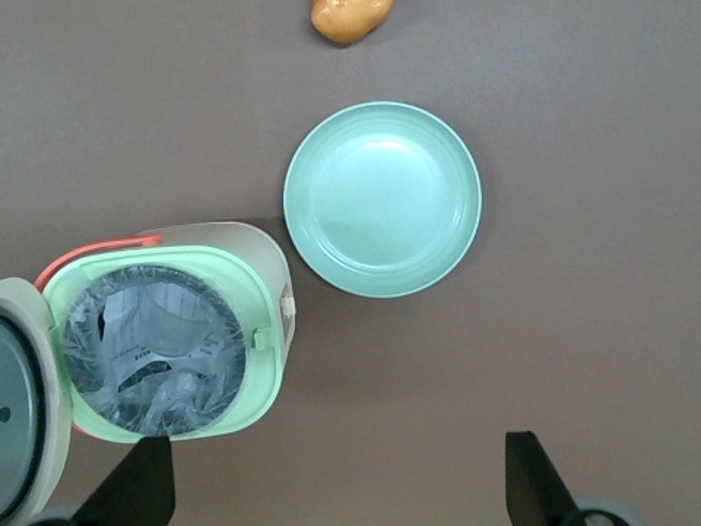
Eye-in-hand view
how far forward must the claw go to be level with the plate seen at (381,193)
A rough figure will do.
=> about 44 cm
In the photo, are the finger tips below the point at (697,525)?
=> no
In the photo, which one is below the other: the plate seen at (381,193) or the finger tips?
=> the finger tips
